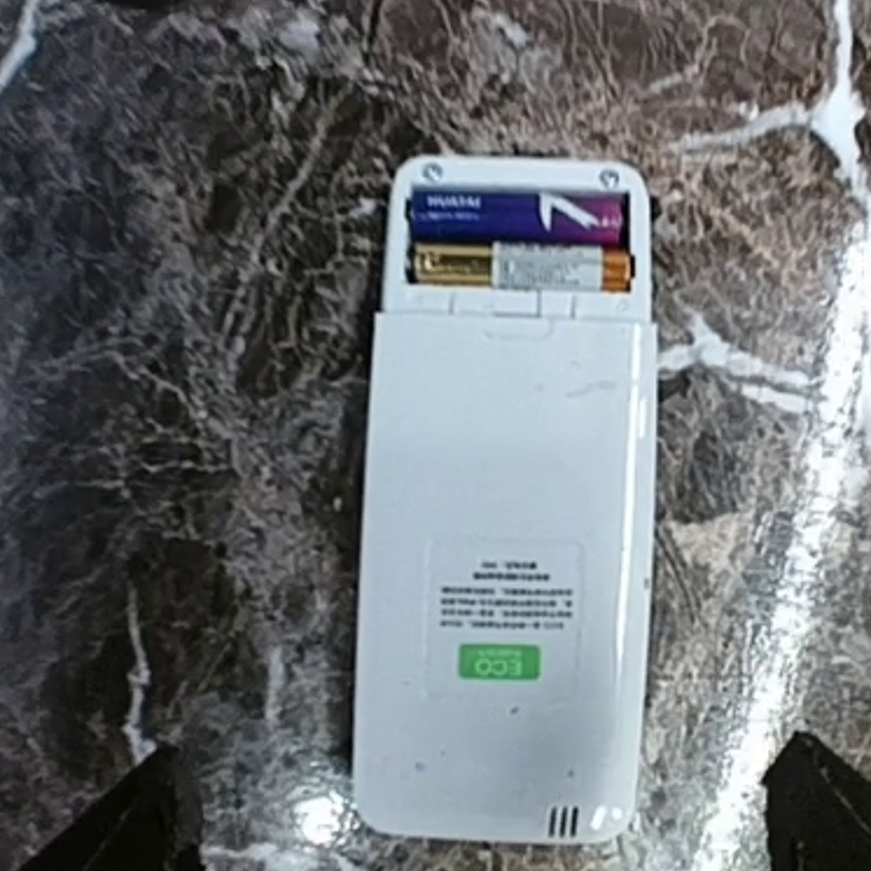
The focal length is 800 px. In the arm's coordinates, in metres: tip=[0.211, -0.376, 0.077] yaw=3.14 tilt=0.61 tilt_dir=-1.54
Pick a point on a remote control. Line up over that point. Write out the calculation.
Remote control: at (500, 575)
Spot straight below the gripper: (492, 710)
Offset right in the picture ~ 0.002 m
Offset up in the picture ~ 0.026 m
Picture right, in the arm's axes = (cos(yaw), sin(yaw)) = (cos(3.14), sin(3.14)) = (-1.000, 0.002)
Picture up, in the arm's axes = (-sin(yaw), cos(yaw)) = (-0.002, -1.000)
Move = offset right * picture right + offset up * picture up = 0.002 * (-1.000, 0.002) + 0.026 * (-0.002, -1.000) = (-0.002, -0.026) m
New position = tip + move = (0.211, -0.376) + (-0.002, -0.026) = (0.209, -0.402) m
Length of the move = sqrt((-0.002)**2 + (-0.026)**2) = 0.026 m
Lined up before moving (within 0.02 m)? 0.026 >= 0.02, so no
